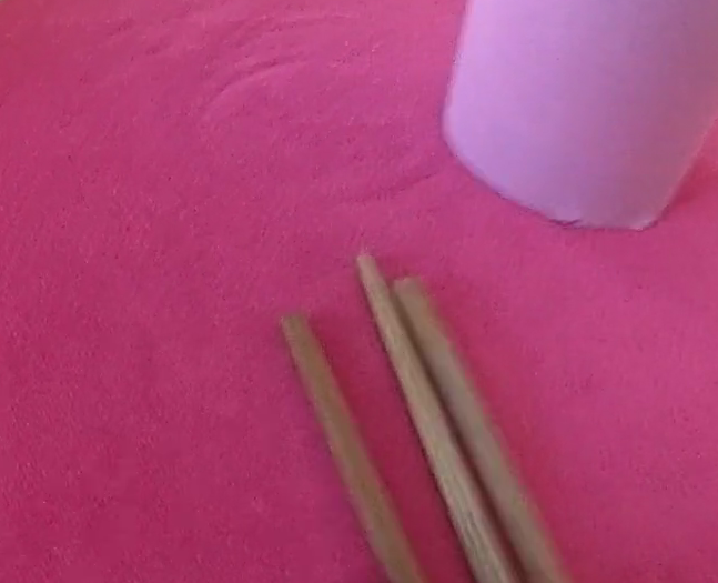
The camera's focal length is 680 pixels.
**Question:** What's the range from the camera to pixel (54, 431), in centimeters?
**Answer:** About 13.8 cm.

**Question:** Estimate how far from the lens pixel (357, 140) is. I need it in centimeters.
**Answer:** About 20.8 cm.

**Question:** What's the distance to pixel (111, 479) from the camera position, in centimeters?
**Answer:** About 13.2 cm.

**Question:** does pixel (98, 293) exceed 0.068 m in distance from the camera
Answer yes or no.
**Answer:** Yes.

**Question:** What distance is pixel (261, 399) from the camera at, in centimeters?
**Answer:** About 14.8 cm.

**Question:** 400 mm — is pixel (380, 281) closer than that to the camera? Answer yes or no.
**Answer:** Yes.

